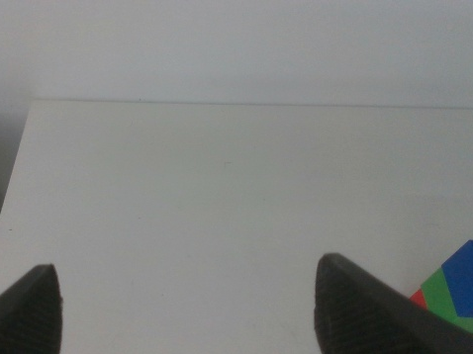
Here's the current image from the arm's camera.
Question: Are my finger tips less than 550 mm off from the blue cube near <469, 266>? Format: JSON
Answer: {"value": true}

